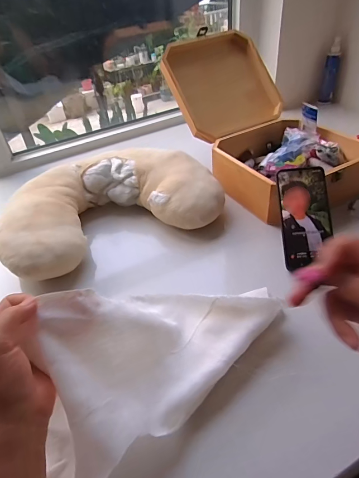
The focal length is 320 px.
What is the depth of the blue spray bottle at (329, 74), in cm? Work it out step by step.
Endpoints: (338, 36), (325, 104)
Physical size ≈ 21.2 cm
Size in pixels = sqrt((338 - 325)^2 + (104 - 36)^2) = 69 px
Distance = focal length * physical size / size in pixels = 320 * 21.2 / 69 = 98.3 cm
